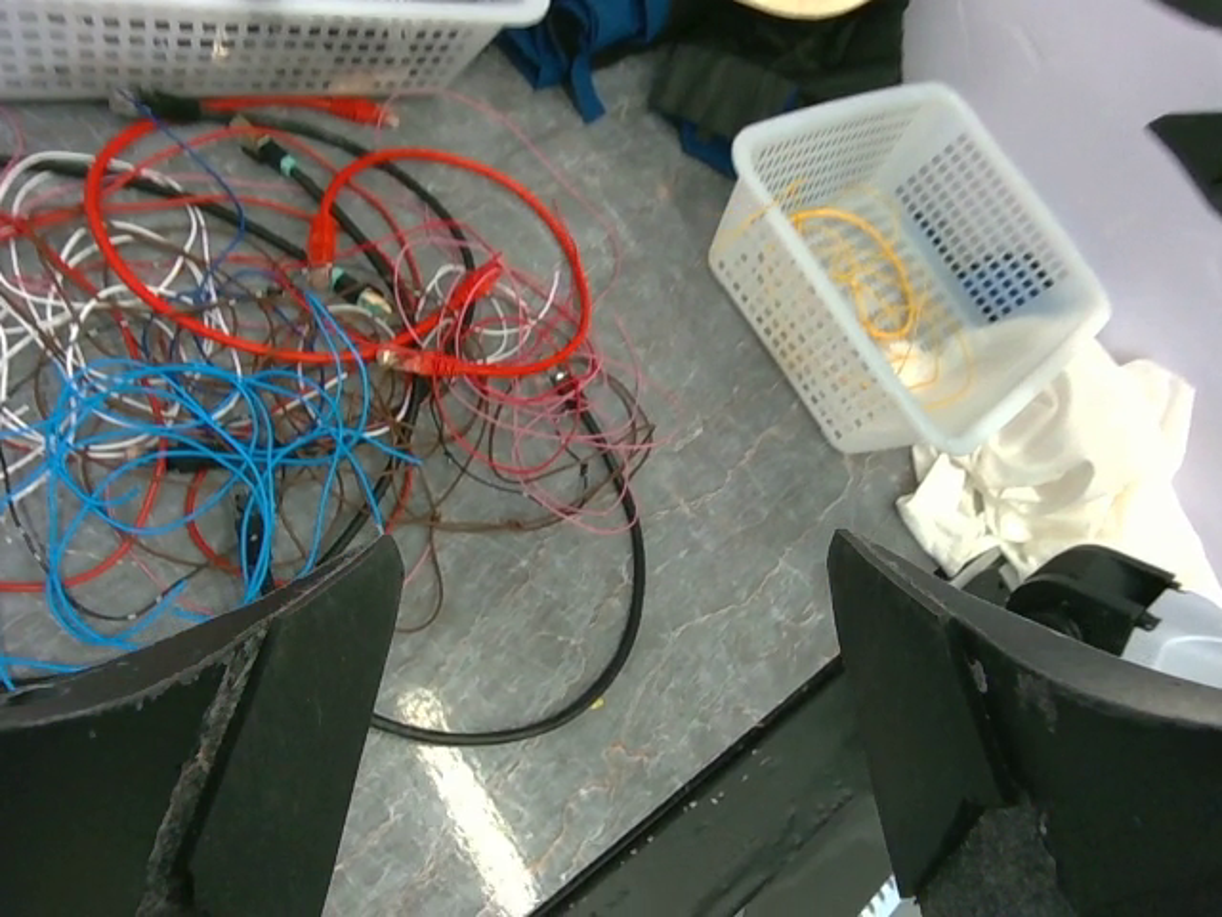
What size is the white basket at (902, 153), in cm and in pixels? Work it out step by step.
Real size ≈ 26.5 cm
Edges: (793, 113), (1006, 421)
Size in pixels = sqrt((1006 - 793)^2 + (421 - 113)^2) = 374 px
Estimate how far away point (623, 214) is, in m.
0.568
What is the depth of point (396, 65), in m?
0.460
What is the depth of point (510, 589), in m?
0.416
